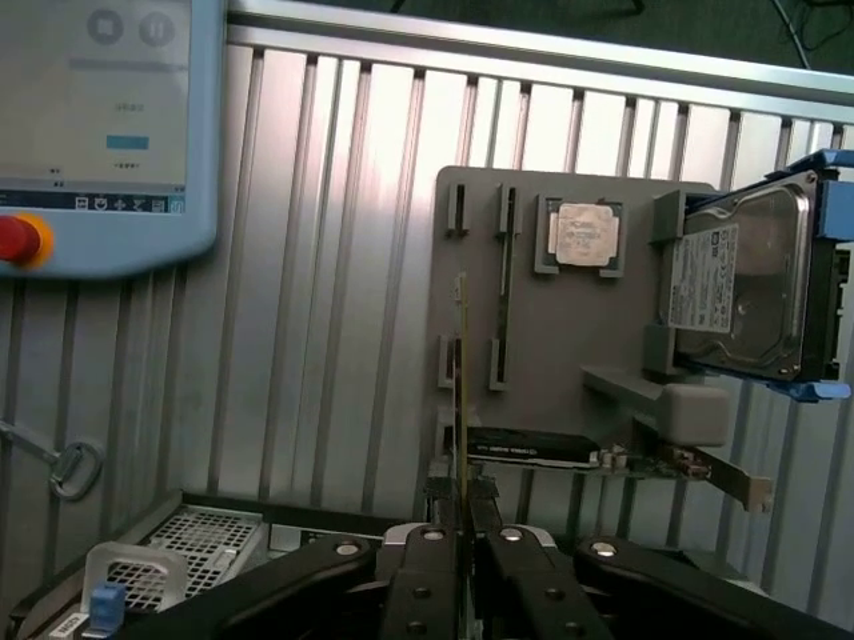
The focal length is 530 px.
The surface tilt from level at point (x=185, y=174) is 4°.
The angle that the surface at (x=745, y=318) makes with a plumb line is 0°.
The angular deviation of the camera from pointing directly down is 2°.
